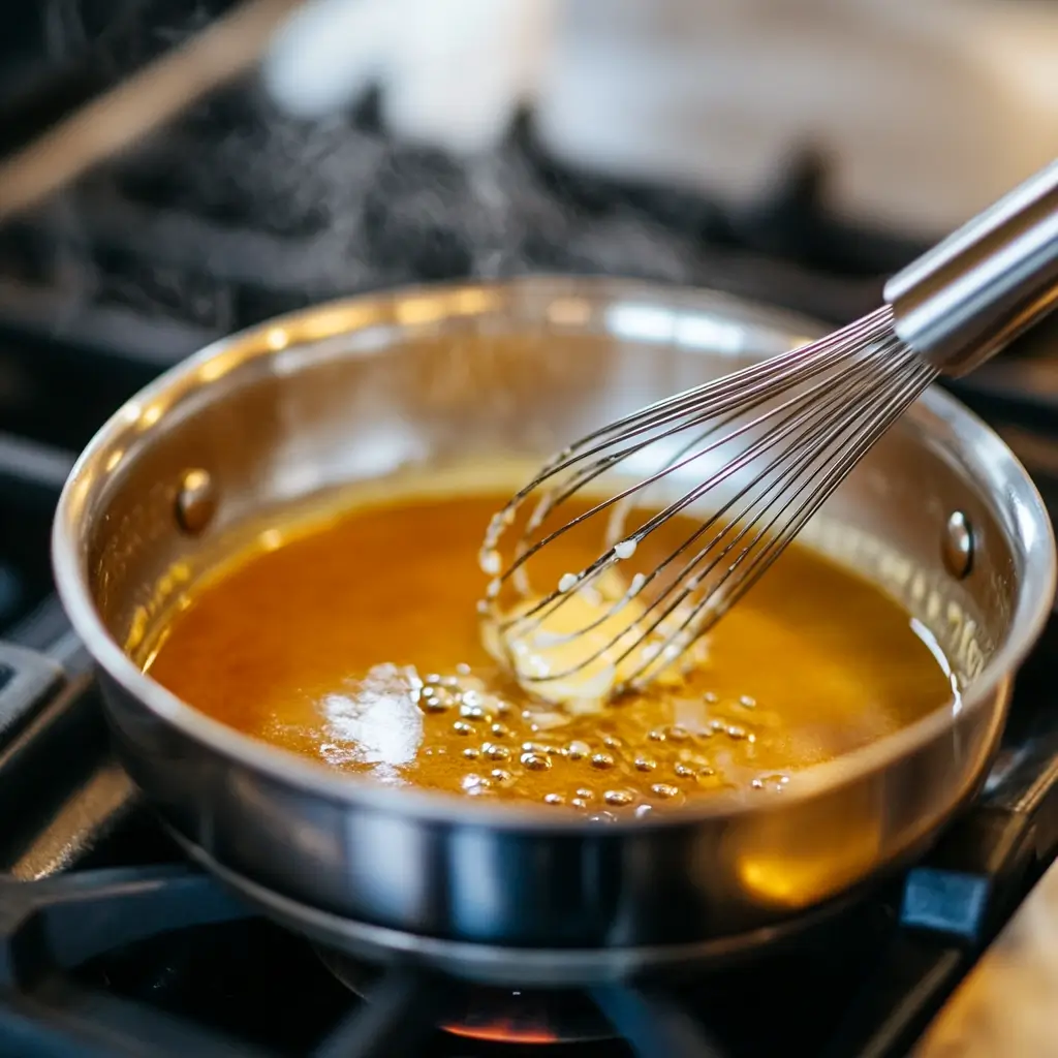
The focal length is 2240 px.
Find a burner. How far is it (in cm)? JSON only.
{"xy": [496, 1009], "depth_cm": 41.9}
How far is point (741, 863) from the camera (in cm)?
38.4
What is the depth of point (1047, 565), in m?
0.43
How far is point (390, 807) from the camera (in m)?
0.37
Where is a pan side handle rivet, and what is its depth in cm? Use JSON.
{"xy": [958, 545], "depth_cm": 49.5}
